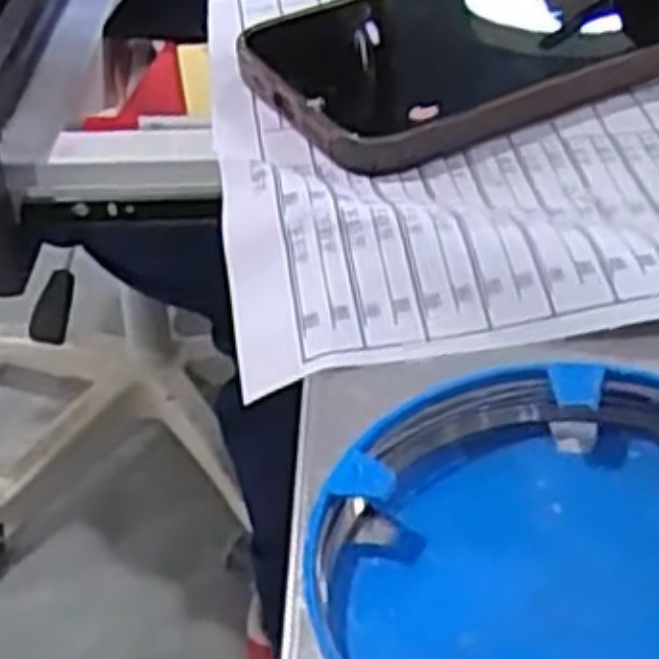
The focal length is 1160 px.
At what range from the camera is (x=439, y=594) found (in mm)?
188

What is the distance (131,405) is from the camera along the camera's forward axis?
1.326 metres

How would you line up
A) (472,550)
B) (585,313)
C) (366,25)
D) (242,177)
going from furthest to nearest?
(366,25)
(242,177)
(585,313)
(472,550)

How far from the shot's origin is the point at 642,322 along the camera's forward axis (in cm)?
23.3

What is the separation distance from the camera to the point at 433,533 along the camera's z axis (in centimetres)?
19.7

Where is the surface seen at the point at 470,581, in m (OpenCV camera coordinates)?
(0.022, 0.040, 0.189)

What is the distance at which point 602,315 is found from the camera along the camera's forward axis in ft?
0.769

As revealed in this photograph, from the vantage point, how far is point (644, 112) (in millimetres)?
310

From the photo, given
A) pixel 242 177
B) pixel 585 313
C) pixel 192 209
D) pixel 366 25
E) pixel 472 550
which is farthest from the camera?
pixel 192 209

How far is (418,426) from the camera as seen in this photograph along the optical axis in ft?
0.671

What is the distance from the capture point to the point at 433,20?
1.194 ft

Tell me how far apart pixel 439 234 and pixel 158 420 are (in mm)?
1132

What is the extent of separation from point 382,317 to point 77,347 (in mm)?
1173

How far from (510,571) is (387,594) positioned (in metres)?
0.020

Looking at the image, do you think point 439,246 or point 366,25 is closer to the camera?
point 439,246

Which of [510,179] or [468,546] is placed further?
[510,179]

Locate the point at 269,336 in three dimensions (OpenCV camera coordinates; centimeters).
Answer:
(-1.3, 0.1, 24.4)

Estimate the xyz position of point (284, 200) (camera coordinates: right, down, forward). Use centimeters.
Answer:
(-1.0, -3.0, 26.5)

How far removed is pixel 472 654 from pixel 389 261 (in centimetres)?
9.6

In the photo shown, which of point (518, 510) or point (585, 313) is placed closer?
point (518, 510)

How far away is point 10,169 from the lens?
0.576 meters

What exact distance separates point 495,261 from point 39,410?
4.291 feet

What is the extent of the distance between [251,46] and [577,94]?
9.5 cm
